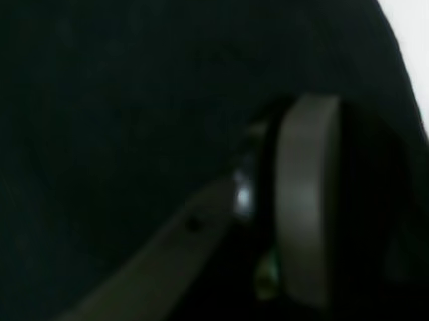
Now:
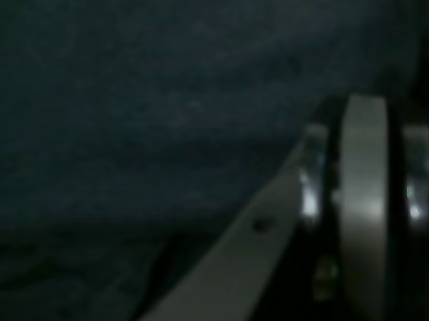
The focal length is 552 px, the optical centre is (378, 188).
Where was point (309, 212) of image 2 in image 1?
on the gripper
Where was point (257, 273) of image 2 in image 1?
on the gripper
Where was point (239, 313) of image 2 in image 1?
on the gripper
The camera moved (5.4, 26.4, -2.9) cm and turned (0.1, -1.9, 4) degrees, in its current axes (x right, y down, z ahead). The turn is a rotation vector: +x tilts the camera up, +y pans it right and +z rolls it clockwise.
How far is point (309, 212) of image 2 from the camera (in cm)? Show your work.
Same point in image 1: it moves with the camera, so can't triangulate
Estimated depth ≈ 9.0 cm
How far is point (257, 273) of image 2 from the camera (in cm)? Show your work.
Same point in image 1: it moves with the camera, so can't triangulate
Estimated depth ≈ 7.5 cm
